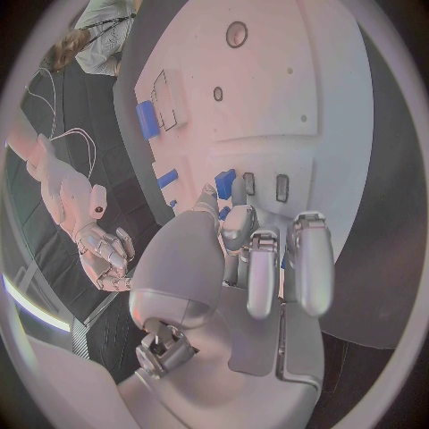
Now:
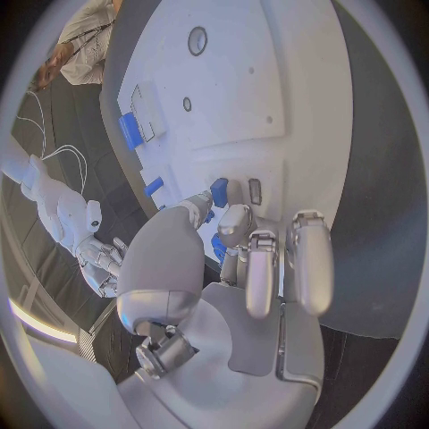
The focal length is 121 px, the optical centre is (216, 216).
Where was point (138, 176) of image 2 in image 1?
[149, 169]
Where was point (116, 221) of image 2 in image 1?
[120, 215]
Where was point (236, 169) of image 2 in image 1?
[264, 164]
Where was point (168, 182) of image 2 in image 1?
[183, 176]
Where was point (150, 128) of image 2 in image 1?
[173, 115]
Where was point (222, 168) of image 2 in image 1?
[248, 162]
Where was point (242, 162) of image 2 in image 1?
[271, 157]
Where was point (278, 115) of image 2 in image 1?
[311, 116]
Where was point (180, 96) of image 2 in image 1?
[212, 86]
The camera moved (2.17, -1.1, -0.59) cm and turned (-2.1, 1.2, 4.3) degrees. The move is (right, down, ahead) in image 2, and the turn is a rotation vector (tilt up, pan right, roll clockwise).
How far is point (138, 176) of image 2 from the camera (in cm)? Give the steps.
In image 1: (149, 169)
Lens distortion: too large to triangulate
Depth by eye: about 37.3 cm
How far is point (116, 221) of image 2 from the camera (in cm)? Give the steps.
In image 1: (120, 215)
Lens distortion: too large to triangulate
Depth by eye: about 89.1 cm
